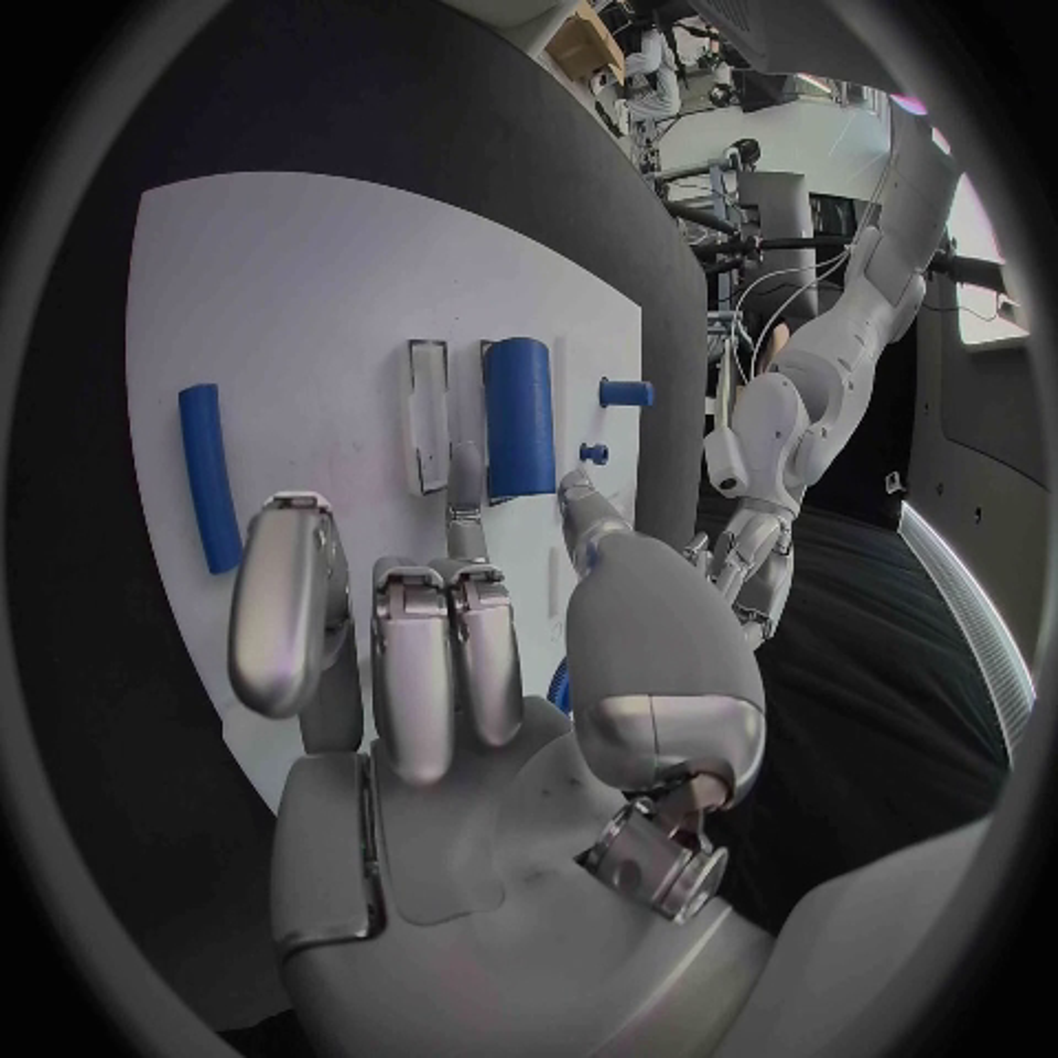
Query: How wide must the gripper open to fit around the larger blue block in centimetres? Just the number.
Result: 2.9
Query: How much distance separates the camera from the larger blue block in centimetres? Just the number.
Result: 12.6
